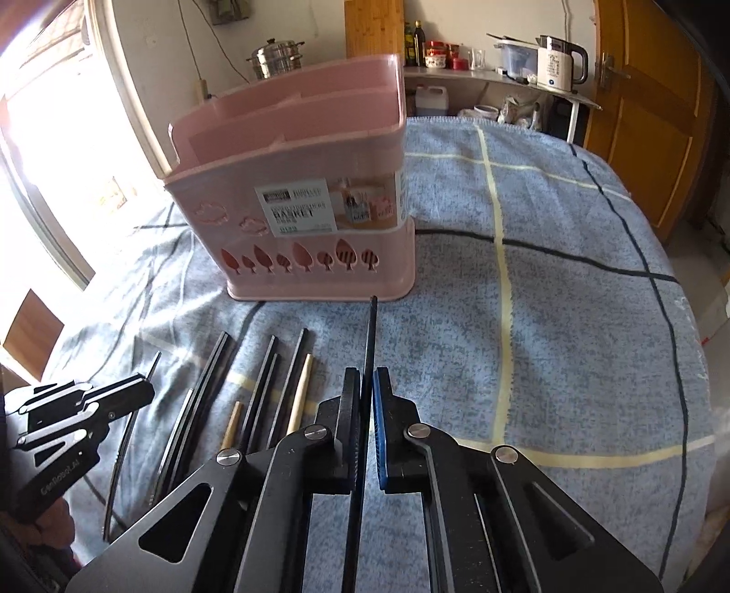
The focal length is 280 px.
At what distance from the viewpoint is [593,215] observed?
20.6 cm

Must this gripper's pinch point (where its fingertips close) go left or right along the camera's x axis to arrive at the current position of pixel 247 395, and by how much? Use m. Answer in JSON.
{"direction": "left", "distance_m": 0.071}

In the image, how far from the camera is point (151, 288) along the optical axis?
23.3 cm

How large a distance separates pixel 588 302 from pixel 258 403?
0.752ft

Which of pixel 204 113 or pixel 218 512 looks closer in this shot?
pixel 218 512

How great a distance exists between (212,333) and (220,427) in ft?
0.239

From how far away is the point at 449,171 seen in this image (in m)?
0.271

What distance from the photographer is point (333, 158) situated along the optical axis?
11.2cm

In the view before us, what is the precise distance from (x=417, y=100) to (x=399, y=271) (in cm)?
136.7

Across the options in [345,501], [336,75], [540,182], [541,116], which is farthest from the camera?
[541,116]

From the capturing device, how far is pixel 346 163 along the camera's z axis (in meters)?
0.113

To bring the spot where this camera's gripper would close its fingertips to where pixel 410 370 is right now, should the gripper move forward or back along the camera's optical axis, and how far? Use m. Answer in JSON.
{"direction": "forward", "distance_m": 0.023}

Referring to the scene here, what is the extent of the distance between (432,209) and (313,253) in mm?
126

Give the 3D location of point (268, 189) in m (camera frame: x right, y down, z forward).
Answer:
(-0.048, -0.059, 0.127)

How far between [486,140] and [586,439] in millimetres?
376

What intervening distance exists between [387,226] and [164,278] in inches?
9.46

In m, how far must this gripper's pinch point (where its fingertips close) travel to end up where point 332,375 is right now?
0.034

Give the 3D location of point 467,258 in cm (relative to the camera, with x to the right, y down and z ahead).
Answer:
(7.5, -3.5, 19.2)

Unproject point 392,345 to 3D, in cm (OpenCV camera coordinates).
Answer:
(1.7, 2.3, 16.2)

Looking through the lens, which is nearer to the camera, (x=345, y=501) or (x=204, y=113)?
(x=345, y=501)

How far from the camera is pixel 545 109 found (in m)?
0.896

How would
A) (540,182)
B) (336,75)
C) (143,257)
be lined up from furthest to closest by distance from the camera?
(143,257) → (540,182) → (336,75)

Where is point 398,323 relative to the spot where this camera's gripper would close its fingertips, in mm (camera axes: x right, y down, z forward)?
(21, -26, 41)

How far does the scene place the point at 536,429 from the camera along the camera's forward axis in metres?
0.116

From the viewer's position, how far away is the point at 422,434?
0.239 feet

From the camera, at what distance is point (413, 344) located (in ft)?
0.526

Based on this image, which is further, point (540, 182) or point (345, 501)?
point (540, 182)
